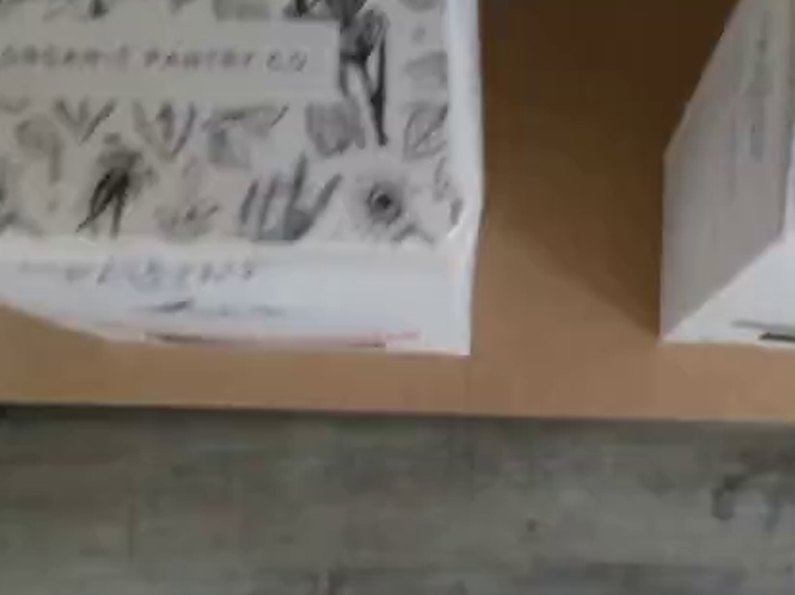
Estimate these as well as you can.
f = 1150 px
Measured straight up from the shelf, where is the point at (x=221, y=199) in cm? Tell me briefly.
The point at (x=221, y=199) is 18.4cm above the shelf.
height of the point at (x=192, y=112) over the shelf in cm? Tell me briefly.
The point at (x=192, y=112) is 18.6cm above the shelf.
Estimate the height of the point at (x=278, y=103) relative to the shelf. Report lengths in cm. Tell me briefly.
The point at (x=278, y=103) is 18.7cm above the shelf.
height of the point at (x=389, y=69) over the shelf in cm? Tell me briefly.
Measured up from the shelf, the point at (x=389, y=69) is at 18.8cm.
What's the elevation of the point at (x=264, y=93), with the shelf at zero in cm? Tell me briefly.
Measured up from the shelf, the point at (x=264, y=93) is at 18.7cm.
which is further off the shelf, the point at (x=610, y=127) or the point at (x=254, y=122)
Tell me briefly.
The one that's higher is the point at (x=254, y=122).
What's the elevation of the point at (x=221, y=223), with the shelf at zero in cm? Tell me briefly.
Measured up from the shelf, the point at (x=221, y=223) is at 18.4cm.
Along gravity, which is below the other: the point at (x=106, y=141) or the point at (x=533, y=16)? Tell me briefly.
The one that's lower is the point at (x=533, y=16).
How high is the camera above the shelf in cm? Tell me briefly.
The camera is 38.7cm above the shelf.
